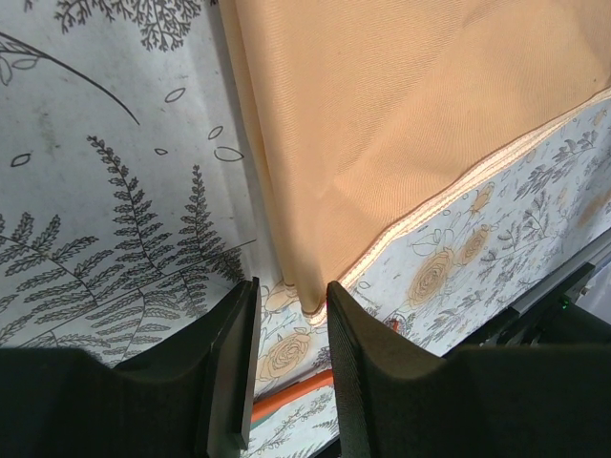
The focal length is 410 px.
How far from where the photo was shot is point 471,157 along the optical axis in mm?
197

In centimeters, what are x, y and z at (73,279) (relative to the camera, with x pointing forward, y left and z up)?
(10.7, 6.2, -1.3)

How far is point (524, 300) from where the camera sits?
0.420m

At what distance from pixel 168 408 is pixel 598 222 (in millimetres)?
527

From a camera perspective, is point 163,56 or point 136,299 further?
point 136,299

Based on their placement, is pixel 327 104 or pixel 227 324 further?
pixel 327 104

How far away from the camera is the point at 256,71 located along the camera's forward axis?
0.349ft

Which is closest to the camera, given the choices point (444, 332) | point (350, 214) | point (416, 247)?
point (350, 214)

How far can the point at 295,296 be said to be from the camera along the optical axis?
6.78 inches

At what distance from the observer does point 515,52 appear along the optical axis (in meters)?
0.179

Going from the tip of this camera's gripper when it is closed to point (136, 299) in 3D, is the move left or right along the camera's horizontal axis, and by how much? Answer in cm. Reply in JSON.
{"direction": "left", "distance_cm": 4.6}

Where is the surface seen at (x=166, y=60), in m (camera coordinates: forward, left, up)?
(0.096, 0.033, 0.040)

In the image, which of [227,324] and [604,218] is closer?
[227,324]

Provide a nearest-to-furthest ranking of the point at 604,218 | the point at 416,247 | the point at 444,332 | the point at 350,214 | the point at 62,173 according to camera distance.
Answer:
the point at 62,173
the point at 350,214
the point at 416,247
the point at 444,332
the point at 604,218

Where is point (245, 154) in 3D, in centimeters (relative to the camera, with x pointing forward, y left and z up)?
(12.3, 1.8, 2.2)

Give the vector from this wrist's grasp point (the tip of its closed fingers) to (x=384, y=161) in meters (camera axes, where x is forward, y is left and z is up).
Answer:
(0.007, -0.035, 0.046)

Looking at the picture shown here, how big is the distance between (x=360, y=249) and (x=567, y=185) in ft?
0.797

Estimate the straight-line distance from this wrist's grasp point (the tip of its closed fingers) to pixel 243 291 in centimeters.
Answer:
2.5

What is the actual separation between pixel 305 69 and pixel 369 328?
7.1cm

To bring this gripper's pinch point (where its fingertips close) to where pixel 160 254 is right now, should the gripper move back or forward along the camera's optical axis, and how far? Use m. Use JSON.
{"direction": "back", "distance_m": 0.028}

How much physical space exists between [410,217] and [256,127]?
0.096 meters

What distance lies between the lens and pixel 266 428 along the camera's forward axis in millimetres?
211

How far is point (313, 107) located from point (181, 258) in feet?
0.199

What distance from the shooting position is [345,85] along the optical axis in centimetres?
12.7

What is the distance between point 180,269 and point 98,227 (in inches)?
1.19

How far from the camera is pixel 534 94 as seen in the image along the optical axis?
8.11 inches

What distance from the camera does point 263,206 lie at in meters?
0.138
